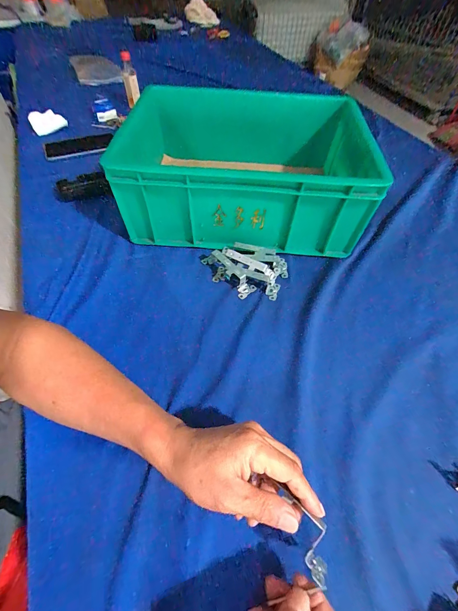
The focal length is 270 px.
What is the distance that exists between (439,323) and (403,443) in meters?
0.201

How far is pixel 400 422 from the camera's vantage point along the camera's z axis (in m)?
0.322

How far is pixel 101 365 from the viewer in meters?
0.305

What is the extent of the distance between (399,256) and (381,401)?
10.78 inches

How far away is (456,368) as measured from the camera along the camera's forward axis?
0.372 metres

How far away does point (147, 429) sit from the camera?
26.5 cm

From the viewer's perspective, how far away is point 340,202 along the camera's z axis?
399 millimetres

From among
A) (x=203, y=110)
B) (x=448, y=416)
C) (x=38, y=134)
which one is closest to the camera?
(x=448, y=416)

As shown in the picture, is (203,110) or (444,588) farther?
(203,110)

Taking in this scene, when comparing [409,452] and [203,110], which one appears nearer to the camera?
[409,452]

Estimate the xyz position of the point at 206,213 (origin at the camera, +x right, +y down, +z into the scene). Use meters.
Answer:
(-0.036, -0.144, 0.428)

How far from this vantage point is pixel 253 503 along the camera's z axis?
22.6cm

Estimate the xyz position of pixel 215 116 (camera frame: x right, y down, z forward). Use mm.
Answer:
(-28, -393, 570)

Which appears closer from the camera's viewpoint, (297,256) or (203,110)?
(297,256)

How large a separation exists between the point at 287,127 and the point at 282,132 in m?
0.014

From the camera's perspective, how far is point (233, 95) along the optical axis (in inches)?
20.21

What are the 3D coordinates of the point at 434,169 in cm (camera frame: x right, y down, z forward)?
(48.0, -31.8, 64.1)

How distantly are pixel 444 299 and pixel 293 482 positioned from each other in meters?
0.388

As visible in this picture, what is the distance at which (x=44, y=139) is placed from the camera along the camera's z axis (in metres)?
0.650

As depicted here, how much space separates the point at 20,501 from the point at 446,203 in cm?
91.1

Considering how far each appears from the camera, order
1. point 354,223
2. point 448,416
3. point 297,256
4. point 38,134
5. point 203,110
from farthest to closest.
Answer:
point 38,134 > point 203,110 > point 297,256 > point 354,223 > point 448,416

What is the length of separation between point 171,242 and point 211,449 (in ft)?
1.135

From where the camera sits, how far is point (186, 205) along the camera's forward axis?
417mm
